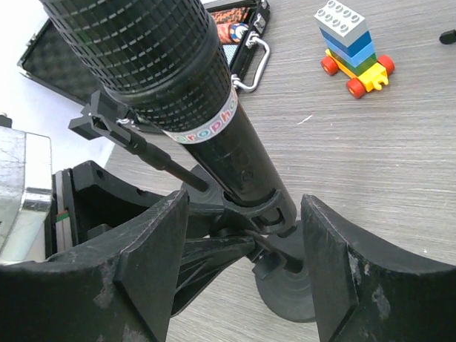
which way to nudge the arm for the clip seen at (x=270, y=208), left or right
right

